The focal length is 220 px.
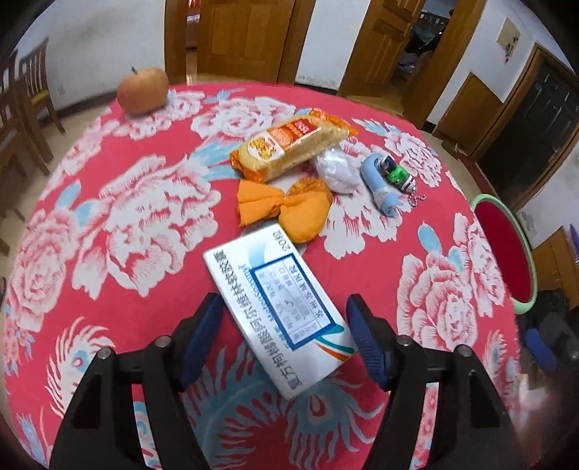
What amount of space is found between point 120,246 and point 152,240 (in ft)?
0.088

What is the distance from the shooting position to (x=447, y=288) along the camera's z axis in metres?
0.159

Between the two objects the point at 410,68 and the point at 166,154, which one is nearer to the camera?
the point at 166,154

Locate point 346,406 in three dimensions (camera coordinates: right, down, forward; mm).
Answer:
(35, 99, 101)

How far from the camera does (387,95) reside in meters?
2.093

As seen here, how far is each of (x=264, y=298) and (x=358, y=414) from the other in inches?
3.73

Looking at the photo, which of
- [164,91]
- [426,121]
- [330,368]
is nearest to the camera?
[330,368]

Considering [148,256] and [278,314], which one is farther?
[148,256]

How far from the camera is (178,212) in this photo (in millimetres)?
148

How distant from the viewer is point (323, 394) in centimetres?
10.4

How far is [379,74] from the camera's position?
65.18 inches

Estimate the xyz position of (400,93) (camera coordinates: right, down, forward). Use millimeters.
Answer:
(1615, -2077, 2346)

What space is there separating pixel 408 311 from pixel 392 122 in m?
0.325

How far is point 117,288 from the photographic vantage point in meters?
0.110

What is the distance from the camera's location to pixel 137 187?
153mm

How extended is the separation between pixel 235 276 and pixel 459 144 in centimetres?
287.4

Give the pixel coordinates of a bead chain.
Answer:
(398,177)

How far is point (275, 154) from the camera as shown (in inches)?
6.27
